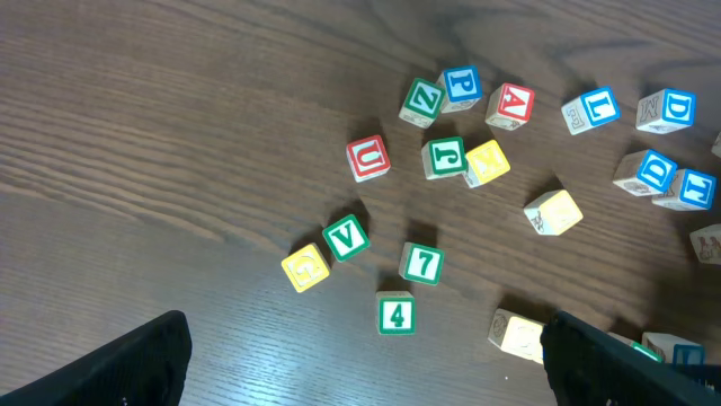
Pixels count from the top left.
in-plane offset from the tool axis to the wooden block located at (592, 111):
right 8.0 in, up 0.1 in
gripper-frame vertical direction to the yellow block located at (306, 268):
down
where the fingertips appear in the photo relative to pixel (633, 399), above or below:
above
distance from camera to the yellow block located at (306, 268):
11.8 in
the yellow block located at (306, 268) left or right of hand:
left
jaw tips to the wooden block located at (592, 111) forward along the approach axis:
10.0 in
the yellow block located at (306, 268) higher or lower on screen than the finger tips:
higher
